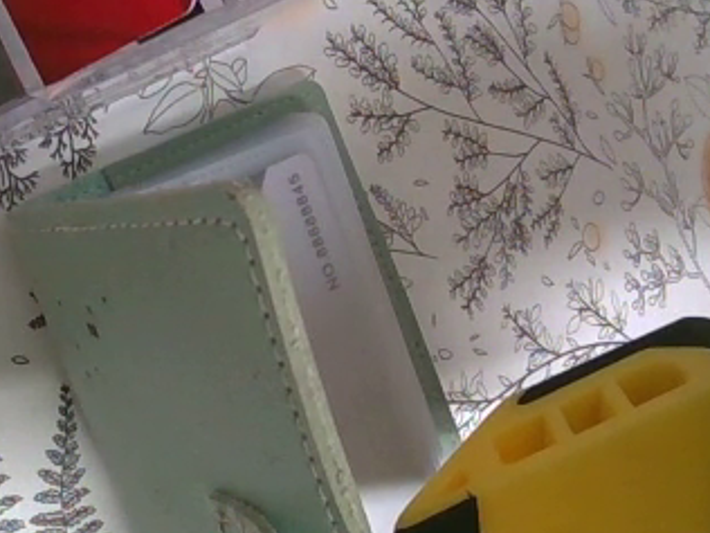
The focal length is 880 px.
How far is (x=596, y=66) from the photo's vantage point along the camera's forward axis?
294 mm

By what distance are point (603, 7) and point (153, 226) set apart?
0.766 feet

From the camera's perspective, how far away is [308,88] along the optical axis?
20.4 centimetres

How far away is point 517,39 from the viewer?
26.7cm

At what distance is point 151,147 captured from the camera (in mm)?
177

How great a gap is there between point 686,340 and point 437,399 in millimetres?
74

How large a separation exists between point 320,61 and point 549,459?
11.0 cm

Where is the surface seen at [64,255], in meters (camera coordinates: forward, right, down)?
(0.132, -0.045, -0.002)

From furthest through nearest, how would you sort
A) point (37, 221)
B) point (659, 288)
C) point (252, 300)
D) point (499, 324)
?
1. point (659, 288)
2. point (499, 324)
3. point (37, 221)
4. point (252, 300)

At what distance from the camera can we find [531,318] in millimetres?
260

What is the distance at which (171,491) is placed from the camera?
134 millimetres

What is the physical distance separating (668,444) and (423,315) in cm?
8.9

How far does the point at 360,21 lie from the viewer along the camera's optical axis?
0.222m

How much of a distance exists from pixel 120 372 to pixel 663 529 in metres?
0.095

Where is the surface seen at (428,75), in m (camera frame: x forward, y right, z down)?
(0.237, 0.019, -0.050)

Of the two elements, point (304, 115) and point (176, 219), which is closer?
point (176, 219)

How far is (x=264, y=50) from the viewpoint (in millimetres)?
200

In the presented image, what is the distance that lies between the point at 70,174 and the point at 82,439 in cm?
5.1

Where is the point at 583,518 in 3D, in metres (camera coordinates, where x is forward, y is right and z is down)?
(0.151, 0.038, 0.043)

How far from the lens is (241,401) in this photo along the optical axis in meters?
0.106

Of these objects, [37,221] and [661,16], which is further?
[661,16]

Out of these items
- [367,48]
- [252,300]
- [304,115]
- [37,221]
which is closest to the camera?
[252,300]

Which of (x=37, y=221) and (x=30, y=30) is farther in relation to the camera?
(x=37, y=221)
